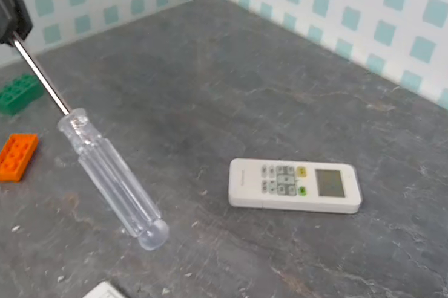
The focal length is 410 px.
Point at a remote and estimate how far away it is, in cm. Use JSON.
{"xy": [269, 183], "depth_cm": 41.8}
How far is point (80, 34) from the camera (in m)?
0.770
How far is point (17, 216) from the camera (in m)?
0.416
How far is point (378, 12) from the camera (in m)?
0.600
